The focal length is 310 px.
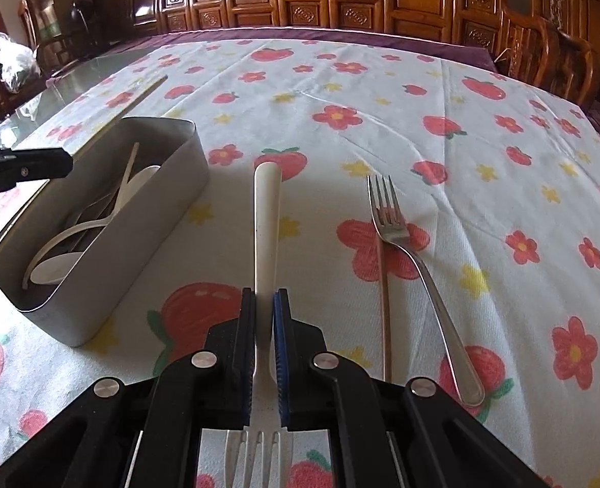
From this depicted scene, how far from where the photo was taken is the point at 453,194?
252 mm

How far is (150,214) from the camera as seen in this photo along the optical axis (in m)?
0.209

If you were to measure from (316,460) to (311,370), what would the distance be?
0.322ft

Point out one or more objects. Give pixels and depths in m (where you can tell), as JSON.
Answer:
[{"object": "white plastic fork", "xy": [266, 225]}, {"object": "steel fork", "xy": [429, 282], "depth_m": 0.199}]

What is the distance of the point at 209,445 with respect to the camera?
0.141 m

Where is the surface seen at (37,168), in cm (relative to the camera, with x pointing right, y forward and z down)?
(-16.0, 13.8, -4.4)

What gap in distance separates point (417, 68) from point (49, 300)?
1.845ft

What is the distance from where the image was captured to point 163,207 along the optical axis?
0.220 metres

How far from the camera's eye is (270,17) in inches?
42.45

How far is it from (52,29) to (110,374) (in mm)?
2127

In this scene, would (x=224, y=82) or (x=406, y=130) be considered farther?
(x=224, y=82)

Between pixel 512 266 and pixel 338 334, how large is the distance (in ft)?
0.485

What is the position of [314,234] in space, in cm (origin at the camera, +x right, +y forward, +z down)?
(1.1, 23.2, -0.7)

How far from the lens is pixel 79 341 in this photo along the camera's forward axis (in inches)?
6.66

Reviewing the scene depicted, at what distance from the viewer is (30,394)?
14.5 centimetres

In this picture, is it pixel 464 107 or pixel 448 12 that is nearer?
pixel 464 107

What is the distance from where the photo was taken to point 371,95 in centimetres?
37.1

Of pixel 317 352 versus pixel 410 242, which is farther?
pixel 410 242
